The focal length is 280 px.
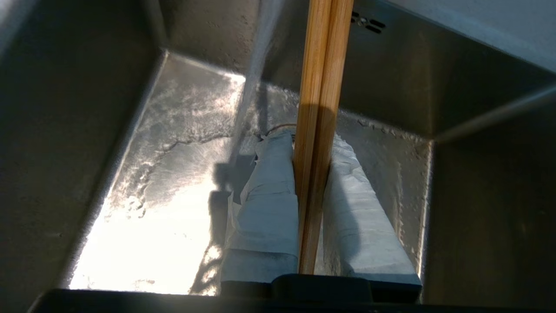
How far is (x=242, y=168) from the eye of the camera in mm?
417

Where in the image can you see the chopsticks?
(322, 87)

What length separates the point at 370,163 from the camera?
46.5 centimetres

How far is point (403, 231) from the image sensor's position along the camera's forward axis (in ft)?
1.466
